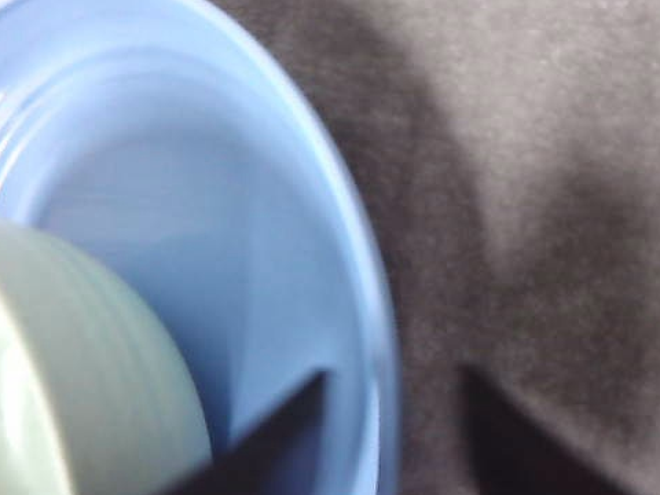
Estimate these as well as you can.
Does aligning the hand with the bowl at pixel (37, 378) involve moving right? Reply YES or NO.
NO.
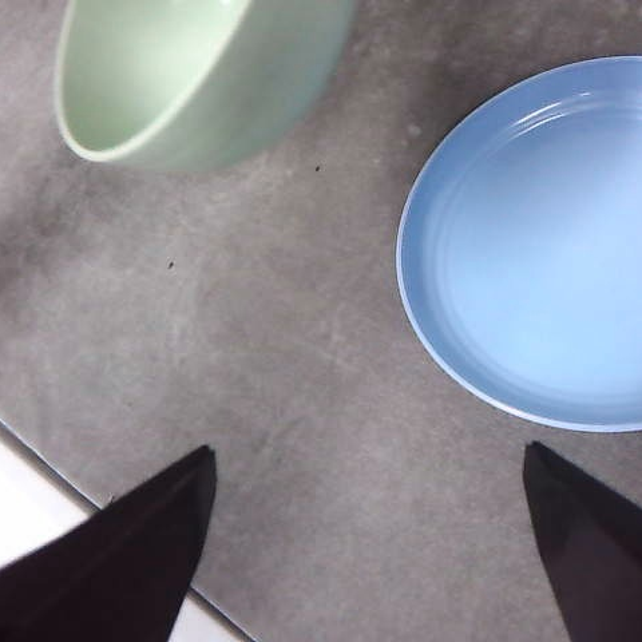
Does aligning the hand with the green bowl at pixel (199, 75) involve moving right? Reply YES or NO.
NO.
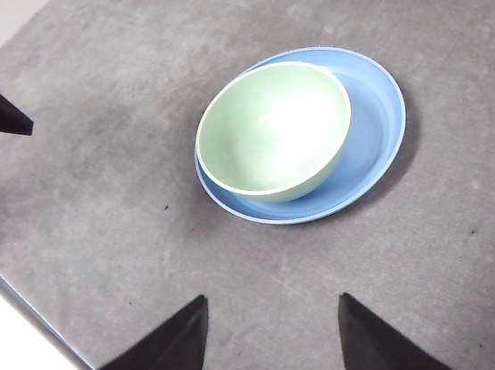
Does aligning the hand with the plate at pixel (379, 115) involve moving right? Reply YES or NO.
YES.
